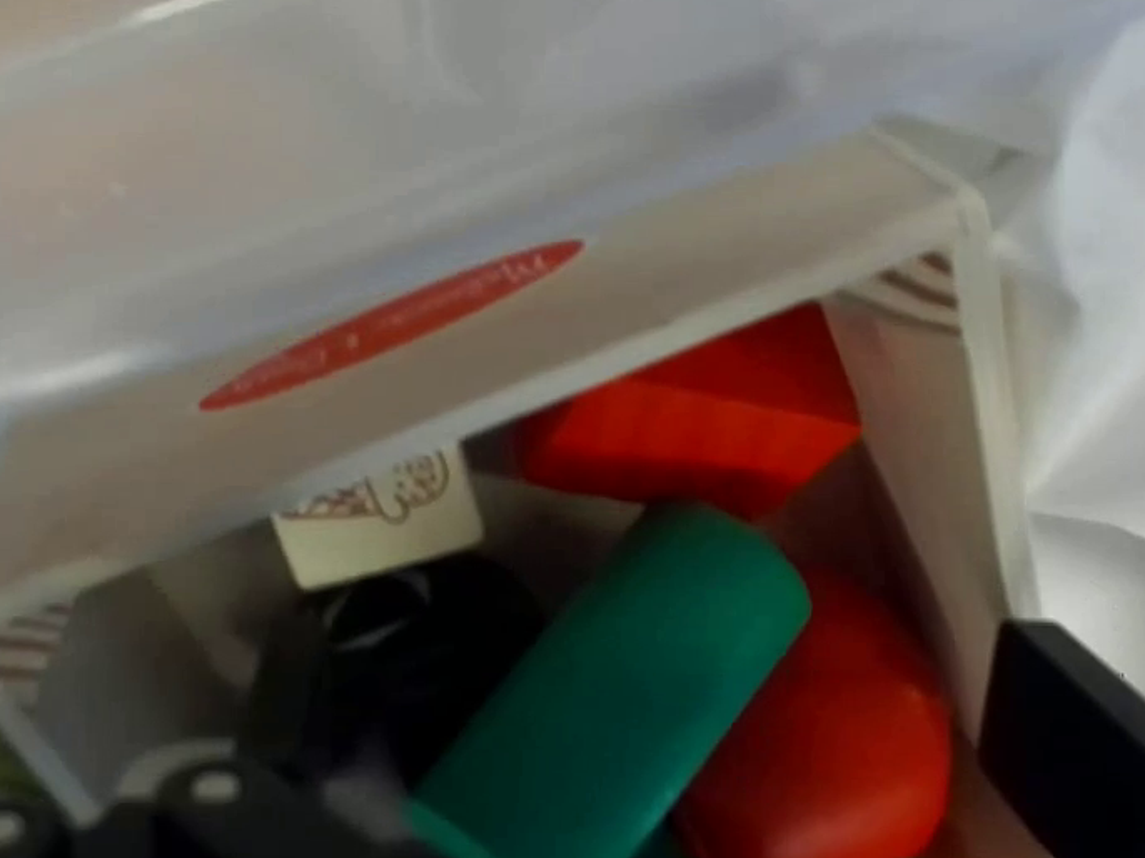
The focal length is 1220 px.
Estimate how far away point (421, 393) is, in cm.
14.0
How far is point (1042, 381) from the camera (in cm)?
15.3
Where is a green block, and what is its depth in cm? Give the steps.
Pixel: (613, 715)
Edge pixels: (534, 643), (700, 767)
Size in pixels = √((700 − 534)² + (767 − 643)²) = 207 px
True size ≈ 2.8 cm
Depth = focal length × true size / size in pixels = 1220 × 2.8 / 207 = 16.5 cm
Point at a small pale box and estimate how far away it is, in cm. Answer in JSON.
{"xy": [928, 406], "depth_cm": 15.5}
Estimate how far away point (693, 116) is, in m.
0.174
